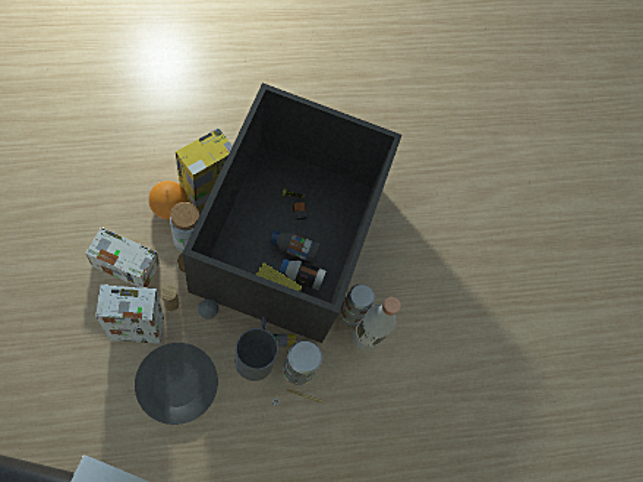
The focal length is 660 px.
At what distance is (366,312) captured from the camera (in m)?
1.27

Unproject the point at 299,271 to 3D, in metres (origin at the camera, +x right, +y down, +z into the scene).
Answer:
(-0.046, 0.064, 1.384)

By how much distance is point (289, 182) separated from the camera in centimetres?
151.0

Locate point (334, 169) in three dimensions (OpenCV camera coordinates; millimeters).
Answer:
(29, -163, 1519)

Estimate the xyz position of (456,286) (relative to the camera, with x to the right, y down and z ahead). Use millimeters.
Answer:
(297, 100, 1471)

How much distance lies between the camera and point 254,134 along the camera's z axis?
1398 millimetres

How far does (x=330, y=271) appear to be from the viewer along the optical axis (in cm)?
144.0

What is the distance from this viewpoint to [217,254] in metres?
1.42

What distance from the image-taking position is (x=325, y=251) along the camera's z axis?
1.46 m

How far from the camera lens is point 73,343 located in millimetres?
1307

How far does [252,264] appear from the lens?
4.664 ft

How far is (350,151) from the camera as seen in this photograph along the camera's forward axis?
143.4 centimetres
